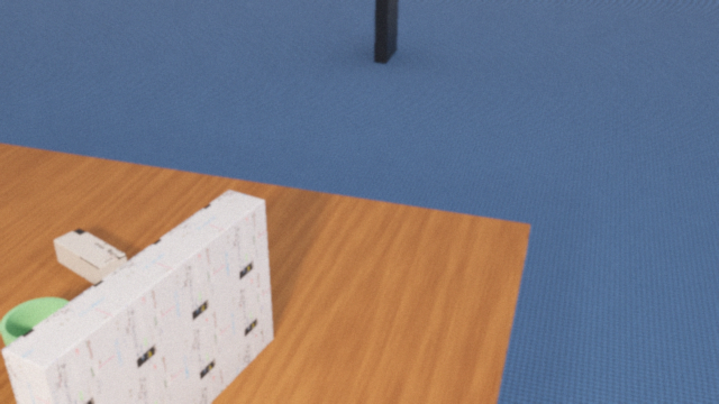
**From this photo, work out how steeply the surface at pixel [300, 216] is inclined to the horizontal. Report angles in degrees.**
Approximately 0°.

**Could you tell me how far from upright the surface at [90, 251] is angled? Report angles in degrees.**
Approximately 90°.

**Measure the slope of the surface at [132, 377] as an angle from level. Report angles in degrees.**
Approximately 90°.

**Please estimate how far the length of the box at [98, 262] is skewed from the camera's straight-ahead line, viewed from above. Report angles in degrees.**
Approximately 52°.

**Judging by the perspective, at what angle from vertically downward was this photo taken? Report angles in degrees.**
Approximately 60°.

